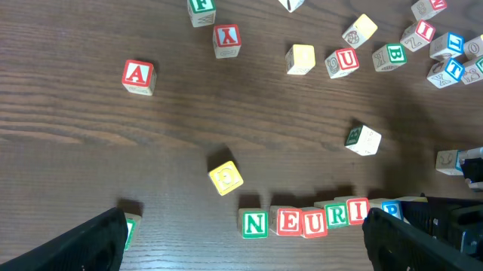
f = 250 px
Is the yellow block seen at 364,25 the wrong answer to 'which is more to the right in this image, the yellow block seen at 364,25 or the yellow-sided cube seen at 225,176?'
=> no
If you're looking at the yellow-sided cube seen at 225,176 in the image and want to look at the blue-lettered cube seen at 447,71 next, which way do you shift your gaze, left or right?
=> right
Suppose the blue-lettered cube seen at 447,71 gets nudged to the right in the picture; would it end up more centred?
=> no
Counting pixel rows from the top of the image, which of the yellow-sided cube seen at 225,176 or the blue-lettered cube seen at 447,71 has the higher row index?
=> the yellow-sided cube
